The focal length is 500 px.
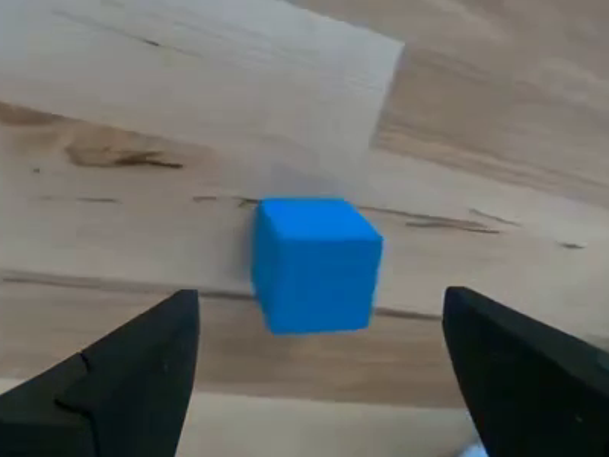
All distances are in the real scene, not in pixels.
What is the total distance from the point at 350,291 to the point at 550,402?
7.3cm

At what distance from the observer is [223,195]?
0.154m

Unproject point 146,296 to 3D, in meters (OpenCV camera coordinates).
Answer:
(-0.052, 0.022, 0.161)

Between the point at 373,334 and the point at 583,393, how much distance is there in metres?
0.131

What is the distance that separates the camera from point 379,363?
0.202 m

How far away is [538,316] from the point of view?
0.704 ft

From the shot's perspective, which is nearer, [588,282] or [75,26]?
[75,26]

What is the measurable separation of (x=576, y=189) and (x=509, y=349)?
0.445 ft

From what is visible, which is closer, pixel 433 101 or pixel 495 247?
pixel 433 101

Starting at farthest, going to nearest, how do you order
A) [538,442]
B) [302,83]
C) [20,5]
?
[302,83] → [20,5] → [538,442]

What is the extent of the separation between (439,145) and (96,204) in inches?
4.41

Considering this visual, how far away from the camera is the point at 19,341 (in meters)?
0.155

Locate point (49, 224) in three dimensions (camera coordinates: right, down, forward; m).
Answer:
(-0.076, -0.001, 0.143)

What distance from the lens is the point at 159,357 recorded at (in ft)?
0.259

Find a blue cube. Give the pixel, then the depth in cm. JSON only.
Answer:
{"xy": [314, 262], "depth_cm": 13.5}

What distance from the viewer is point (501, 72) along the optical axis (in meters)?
0.166

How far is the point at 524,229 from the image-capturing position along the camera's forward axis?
0.193m

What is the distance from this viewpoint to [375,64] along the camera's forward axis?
15.1 centimetres
